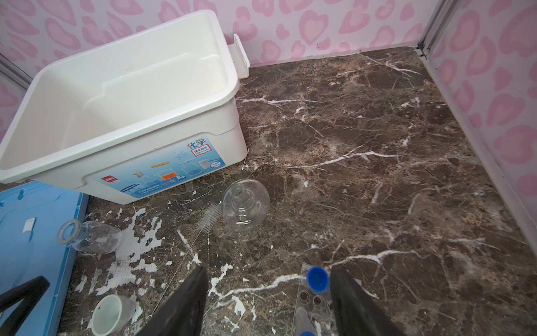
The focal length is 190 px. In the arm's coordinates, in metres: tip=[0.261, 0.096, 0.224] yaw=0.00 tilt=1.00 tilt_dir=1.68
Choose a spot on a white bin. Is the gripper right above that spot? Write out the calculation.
White bin: pixel (148, 130)
Going straight down, the gripper lands at: (289, 281)
Gap right in the picture ≈ -0.148 m
Gap up in the picture ≈ 0.148 m
Picture right, in the arm's axes = (cos(yaw), sin(yaw)) = (cos(0.00), sin(0.00)) = (1.000, 0.000)
Picture up, in the arm's axes = (-sin(yaw), cos(yaw)) = (0.000, 1.000)
Move = gap right × picture right + gap up × picture up = -0.148 × (1.000, 0.000) + 0.148 × (0.000, 1.000) = (-0.148, 0.148) m
New position = tip + move = (0.261, 0.096) + (-0.148, 0.148) = (0.113, 0.244) m
Distance to move = √((-0.148)² + 0.148²) = 0.209 m
Lined up (within 0.02 m)? 0.209 ≥ 0.02, so no
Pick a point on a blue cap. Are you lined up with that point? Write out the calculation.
Blue cap: pixel (317, 278)
Going straight down, the gripper lands at: (289, 281)
Gap right in the picture ≈ 0.030 m
Gap up in the picture ≈ 0.000 m
Picture right, in the arm's axes = (cos(yaw), sin(yaw)) = (cos(0.00), sin(0.00)) = (1.000, 0.000)
Picture up, in the arm's axes = (-sin(yaw), cos(yaw)) = (0.000, 1.000)
Move = gap right × picture right + gap up × picture up = 0.030 × (1.000, 0.000) + 0.000 × (0.000, 1.000) = (0.030, 0.000) m
New position = tip + move = (0.261, 0.096) + (0.030, 0.000) = (0.291, 0.096) m
Distance to move = √(0.030² + 0.000²) = 0.030 m
Lined up (within 0.02 m)? 0.030 ≥ 0.02, so no
